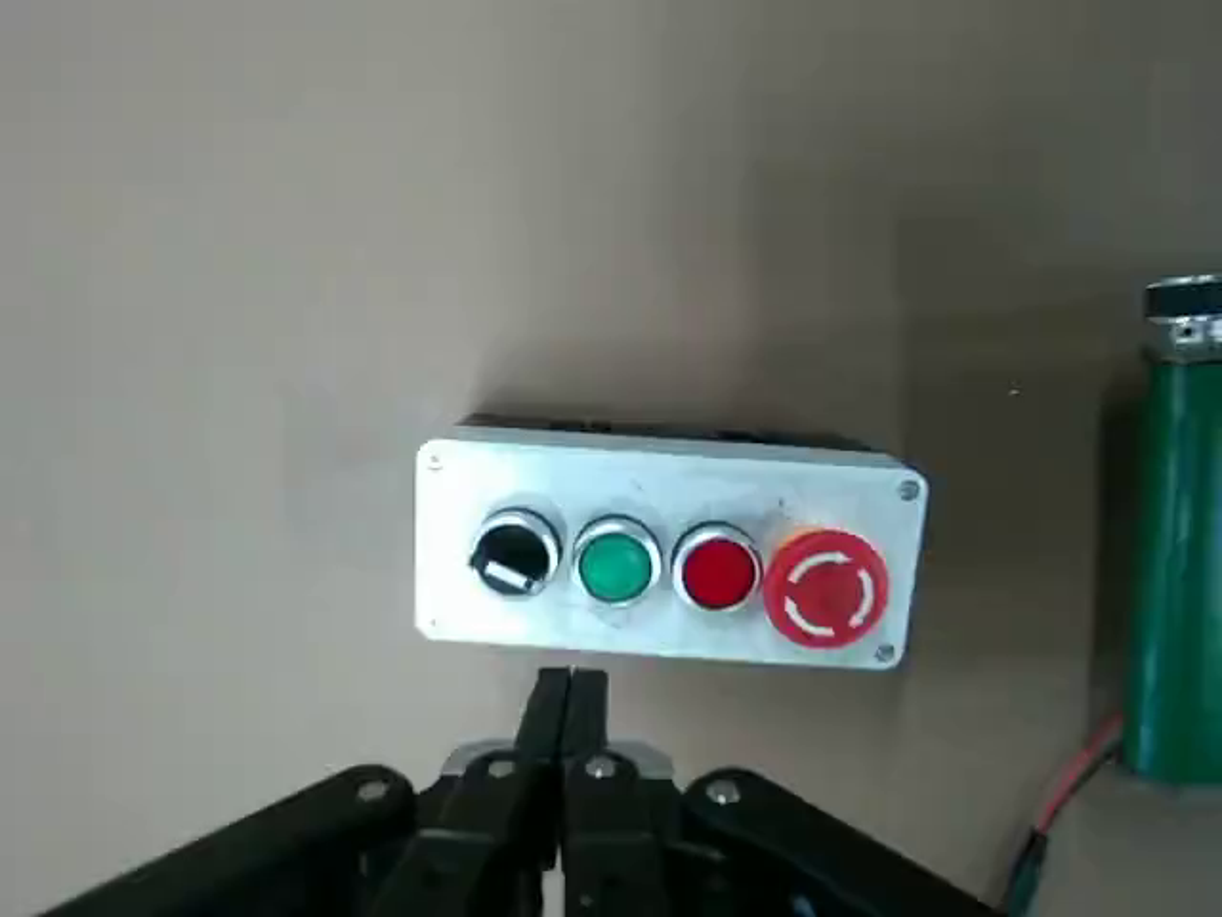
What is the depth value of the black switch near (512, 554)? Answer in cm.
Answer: Roughly 24 cm.
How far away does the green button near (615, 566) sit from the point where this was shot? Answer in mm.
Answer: Roughly 239 mm.
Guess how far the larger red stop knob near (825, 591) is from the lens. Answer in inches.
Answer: Roughly 9 in.
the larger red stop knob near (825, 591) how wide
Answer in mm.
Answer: Roughly 39 mm.
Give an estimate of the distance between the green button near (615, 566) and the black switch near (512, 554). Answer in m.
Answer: Roughly 0.03 m.
